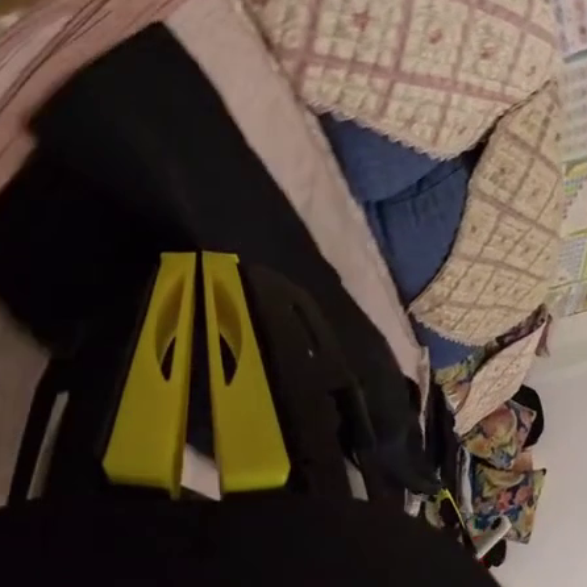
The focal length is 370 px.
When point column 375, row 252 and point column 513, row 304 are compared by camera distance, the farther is point column 513, row 304.
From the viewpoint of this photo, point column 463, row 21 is 0.67 meters away.
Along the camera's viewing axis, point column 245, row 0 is 0.57 meters out.
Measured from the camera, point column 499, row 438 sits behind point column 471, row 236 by 1.60 meters.
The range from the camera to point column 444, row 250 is 1.23 meters.
